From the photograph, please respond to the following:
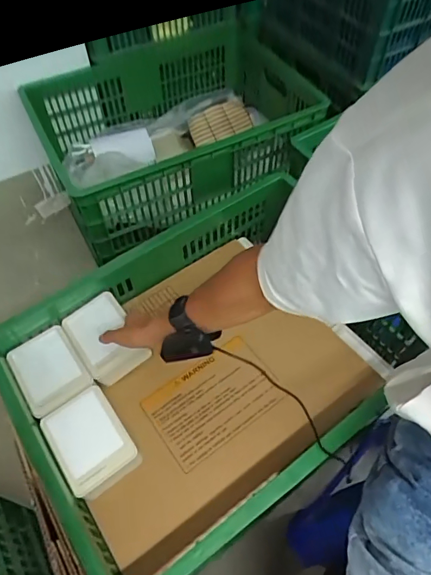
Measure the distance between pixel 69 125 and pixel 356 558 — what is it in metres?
1.159

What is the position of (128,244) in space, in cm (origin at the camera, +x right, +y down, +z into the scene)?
(-20.9, -10.4, 103.9)

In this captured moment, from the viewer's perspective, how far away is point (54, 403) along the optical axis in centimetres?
70.1

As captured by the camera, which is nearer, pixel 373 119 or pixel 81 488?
pixel 373 119

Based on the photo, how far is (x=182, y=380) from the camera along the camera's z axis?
736 millimetres

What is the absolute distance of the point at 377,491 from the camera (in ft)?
1.512

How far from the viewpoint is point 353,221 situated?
0.285 m

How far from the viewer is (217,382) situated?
729 mm

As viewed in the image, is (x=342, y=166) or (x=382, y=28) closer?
(x=342, y=166)

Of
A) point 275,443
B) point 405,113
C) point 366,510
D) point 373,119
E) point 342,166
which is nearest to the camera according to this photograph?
point 405,113

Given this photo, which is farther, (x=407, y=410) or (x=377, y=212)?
(x=407, y=410)

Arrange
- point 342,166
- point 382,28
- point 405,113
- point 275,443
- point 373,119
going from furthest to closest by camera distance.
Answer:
point 382,28 → point 275,443 → point 342,166 → point 373,119 → point 405,113

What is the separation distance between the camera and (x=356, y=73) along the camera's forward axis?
104.7cm

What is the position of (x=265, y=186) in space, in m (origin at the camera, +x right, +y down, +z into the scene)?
(0.100, -0.203, 0.867)

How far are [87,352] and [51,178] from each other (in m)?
0.736

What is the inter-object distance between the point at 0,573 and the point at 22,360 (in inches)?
11.73

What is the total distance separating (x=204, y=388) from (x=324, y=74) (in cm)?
85.2

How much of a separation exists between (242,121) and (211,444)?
1.150 m

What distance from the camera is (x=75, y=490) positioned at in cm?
60.9

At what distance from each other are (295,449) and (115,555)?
0.298m

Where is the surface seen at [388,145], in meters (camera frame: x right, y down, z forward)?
(0.094, -0.077, 0.235)

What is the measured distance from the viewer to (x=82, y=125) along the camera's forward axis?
1211mm

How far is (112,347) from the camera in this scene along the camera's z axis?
704 millimetres
